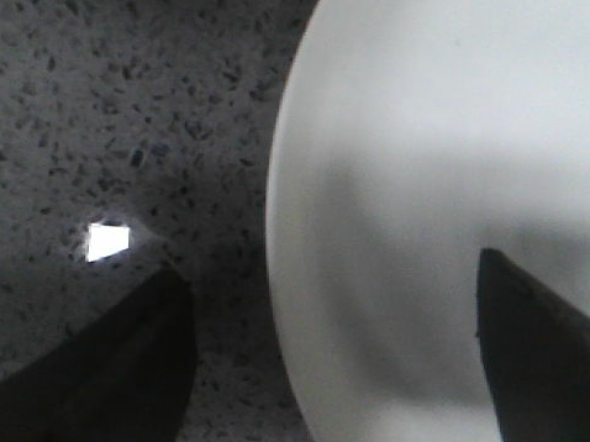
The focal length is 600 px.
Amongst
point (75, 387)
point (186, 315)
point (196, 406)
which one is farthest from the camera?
point (196, 406)

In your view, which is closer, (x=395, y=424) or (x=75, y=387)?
(x=75, y=387)

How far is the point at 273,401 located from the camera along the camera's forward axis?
0.138 metres

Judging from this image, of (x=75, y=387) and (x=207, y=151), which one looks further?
(x=207, y=151)

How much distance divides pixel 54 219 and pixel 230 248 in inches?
1.43

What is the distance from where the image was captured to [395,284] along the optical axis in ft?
0.430

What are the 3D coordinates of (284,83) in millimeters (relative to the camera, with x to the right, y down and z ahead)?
(-2, -30, 128)

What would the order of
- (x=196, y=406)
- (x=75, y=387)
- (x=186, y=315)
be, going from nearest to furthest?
(x=75, y=387), (x=186, y=315), (x=196, y=406)

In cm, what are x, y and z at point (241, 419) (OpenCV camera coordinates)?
(-1.1, 4.3, 13.8)

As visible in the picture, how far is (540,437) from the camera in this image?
0.095 metres

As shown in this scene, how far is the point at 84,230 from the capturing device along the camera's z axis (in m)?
0.131

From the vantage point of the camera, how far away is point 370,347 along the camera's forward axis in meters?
0.130

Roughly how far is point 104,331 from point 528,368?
0.219 ft

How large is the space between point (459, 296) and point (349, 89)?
52 millimetres

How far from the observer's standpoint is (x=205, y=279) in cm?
13.3

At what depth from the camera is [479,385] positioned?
13.5 centimetres

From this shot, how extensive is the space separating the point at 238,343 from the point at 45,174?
0.054m

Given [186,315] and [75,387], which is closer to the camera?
[75,387]

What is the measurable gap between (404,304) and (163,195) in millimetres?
56

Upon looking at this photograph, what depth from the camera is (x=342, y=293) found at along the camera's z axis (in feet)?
0.420

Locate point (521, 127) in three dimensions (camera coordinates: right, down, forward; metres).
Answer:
(0.049, -0.020, 0.128)

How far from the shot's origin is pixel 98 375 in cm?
8.2

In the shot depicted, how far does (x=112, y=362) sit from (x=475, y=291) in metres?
0.080
